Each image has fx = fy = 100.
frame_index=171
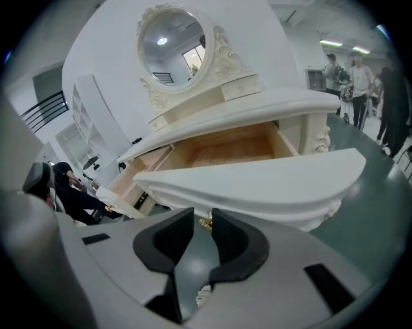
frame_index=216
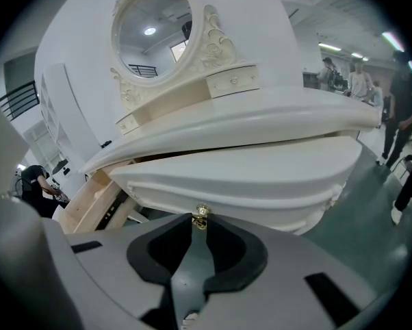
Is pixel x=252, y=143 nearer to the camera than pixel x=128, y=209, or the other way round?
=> pixel x=252, y=143
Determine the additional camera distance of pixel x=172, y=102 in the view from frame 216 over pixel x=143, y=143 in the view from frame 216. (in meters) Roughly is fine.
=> approx. 0.27 m
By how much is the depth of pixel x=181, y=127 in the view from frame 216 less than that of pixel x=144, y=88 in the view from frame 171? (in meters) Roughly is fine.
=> 0.47 m
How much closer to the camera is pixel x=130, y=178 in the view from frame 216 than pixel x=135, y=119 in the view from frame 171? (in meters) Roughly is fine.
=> 0.67 m
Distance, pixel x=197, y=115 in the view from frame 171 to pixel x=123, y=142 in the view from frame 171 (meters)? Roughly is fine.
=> approx. 1.16 m
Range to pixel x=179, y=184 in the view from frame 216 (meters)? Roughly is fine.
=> approx. 0.12 m
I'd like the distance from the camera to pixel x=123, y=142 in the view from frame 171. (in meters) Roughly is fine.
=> approx. 1.01 m
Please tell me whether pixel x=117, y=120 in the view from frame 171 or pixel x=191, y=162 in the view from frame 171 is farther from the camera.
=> pixel x=117, y=120 in the view from frame 171
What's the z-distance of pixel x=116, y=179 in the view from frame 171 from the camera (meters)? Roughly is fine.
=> approx. 0.39 m
